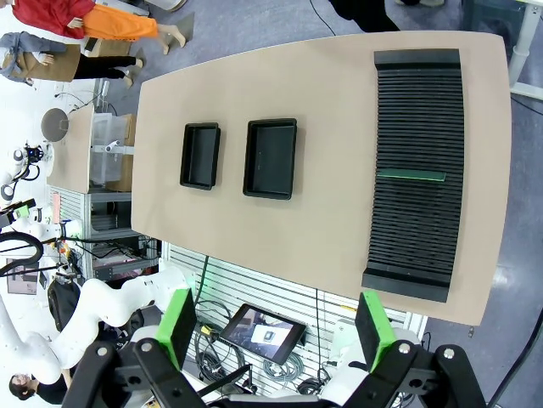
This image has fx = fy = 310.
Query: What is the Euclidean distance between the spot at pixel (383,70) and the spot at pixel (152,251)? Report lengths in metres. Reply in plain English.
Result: About 2.40 m.
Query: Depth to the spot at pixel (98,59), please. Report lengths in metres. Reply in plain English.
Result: 2.23 m or so.
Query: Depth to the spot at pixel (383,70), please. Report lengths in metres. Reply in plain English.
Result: Around 0.55 m.
